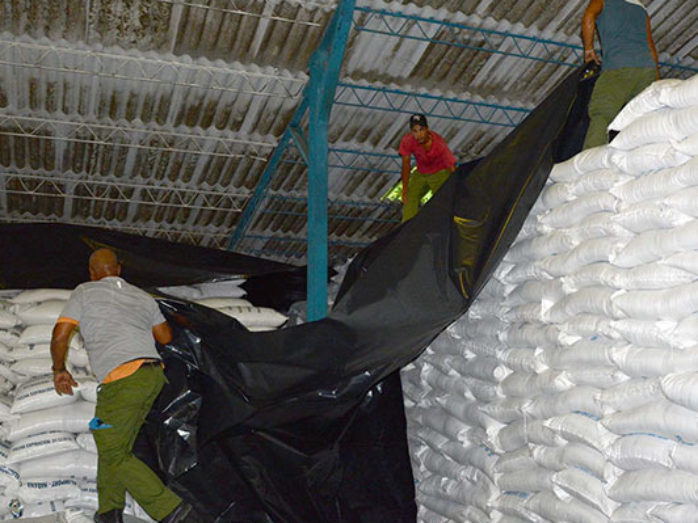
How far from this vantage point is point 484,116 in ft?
27.4

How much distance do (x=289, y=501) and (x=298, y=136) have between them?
14.0 ft

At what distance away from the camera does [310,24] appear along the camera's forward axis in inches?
270

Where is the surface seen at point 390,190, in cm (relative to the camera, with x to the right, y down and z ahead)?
(49, -84, 1005)

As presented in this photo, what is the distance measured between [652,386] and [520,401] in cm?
103

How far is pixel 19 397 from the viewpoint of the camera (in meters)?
4.66

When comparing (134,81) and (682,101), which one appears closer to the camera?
(682,101)

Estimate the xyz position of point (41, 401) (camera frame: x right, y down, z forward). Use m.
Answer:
(-1.63, 0.74, 4.63)

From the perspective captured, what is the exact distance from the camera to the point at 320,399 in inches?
170

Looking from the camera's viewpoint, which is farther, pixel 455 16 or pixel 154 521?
pixel 455 16

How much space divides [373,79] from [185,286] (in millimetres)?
2902

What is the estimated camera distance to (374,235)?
37.8ft

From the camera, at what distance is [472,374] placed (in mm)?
4515

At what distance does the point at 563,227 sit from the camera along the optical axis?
3875 mm

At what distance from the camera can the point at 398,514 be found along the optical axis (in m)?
4.90

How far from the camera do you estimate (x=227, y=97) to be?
26.0 ft

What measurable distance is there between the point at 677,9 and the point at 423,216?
157 inches

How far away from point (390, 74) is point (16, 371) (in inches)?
165

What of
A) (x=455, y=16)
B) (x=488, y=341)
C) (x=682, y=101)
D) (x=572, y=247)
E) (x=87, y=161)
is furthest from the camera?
(x=87, y=161)

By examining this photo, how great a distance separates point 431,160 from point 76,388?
3.16m

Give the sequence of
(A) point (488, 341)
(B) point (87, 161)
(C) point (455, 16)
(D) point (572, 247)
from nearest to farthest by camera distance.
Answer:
1. (D) point (572, 247)
2. (A) point (488, 341)
3. (C) point (455, 16)
4. (B) point (87, 161)

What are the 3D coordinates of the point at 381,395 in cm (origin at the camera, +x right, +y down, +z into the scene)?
(19, 78, 497)

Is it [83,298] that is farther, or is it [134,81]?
[134,81]
